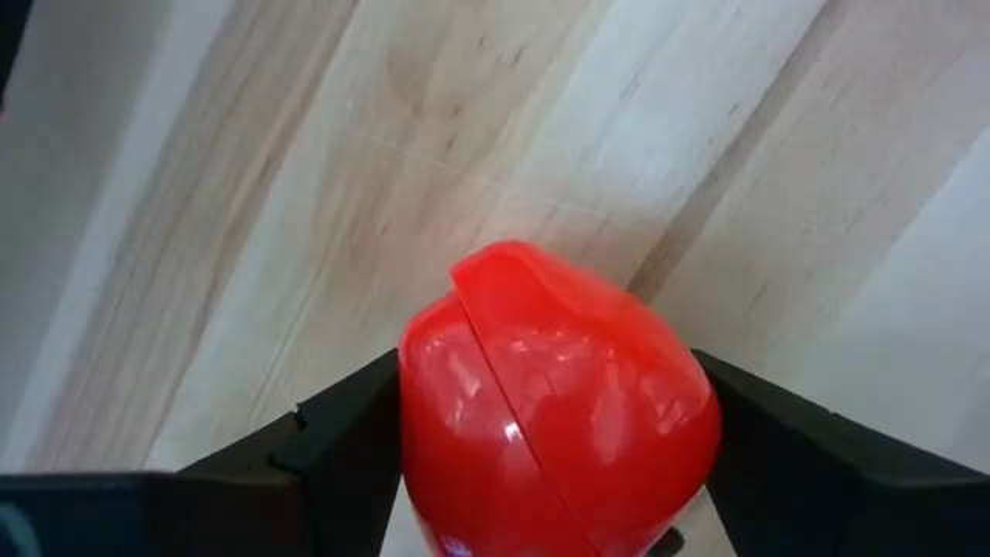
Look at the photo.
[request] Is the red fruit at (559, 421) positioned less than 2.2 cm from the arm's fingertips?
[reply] no
